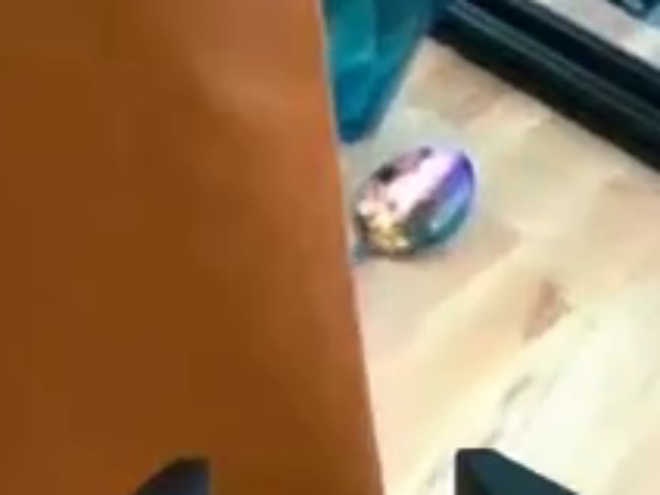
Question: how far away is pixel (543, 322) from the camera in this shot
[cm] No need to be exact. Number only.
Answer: 41

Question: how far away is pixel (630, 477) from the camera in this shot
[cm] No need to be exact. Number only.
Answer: 35

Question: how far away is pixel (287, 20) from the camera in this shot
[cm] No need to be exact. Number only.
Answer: 12

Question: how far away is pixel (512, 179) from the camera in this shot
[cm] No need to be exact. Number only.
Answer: 49

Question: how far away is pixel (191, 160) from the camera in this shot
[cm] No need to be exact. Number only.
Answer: 12

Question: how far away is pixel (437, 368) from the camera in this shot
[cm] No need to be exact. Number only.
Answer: 37

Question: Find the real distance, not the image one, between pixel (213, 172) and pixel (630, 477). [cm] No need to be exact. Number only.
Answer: 27

